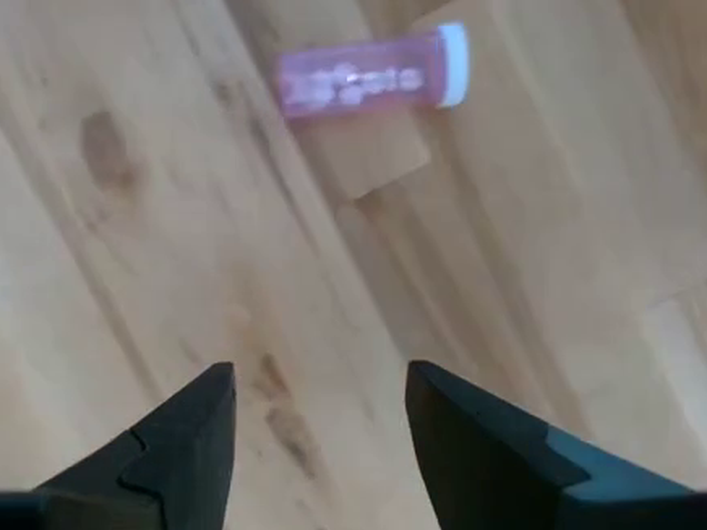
Could you tell me how long the pink bottle near (407, 72) is in the real world? (in cm) A rough figure will do. -> 7
Could you estimate how far the pink bottle near (407, 72) is from the camera? (in cm) A rough figure will do. -> 19
is the pink bottle near (407, 72) thinner than 3.5 cm across
Reply YES or NO. -> YES.
